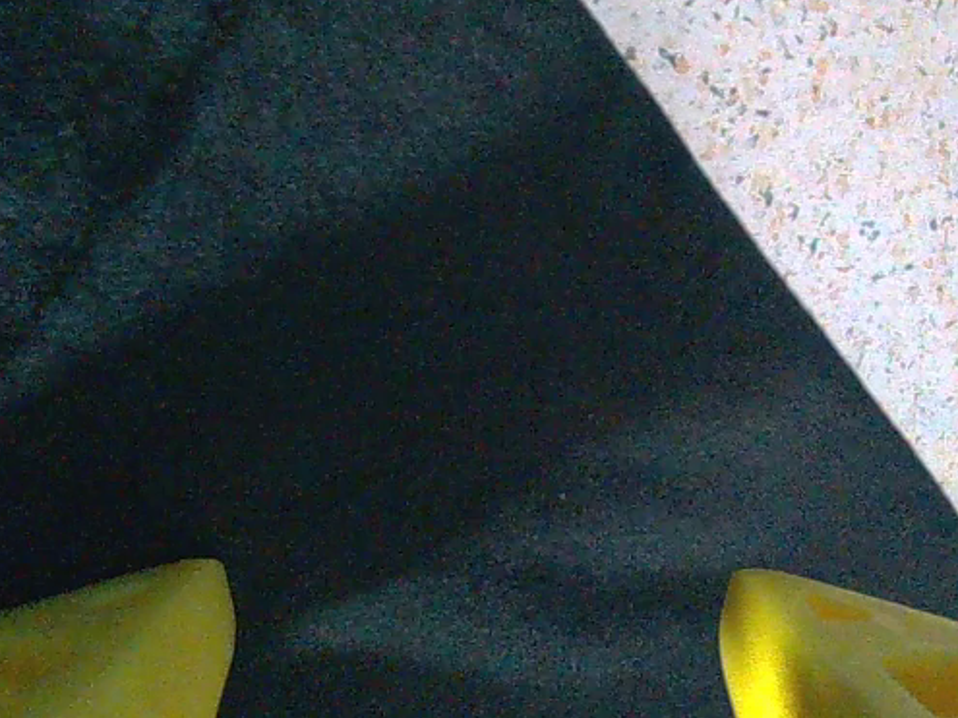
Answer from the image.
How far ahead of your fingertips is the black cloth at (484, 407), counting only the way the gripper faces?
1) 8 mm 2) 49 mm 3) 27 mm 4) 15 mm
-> 3)
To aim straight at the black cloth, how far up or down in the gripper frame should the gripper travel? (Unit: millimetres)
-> Up: 12 mm.
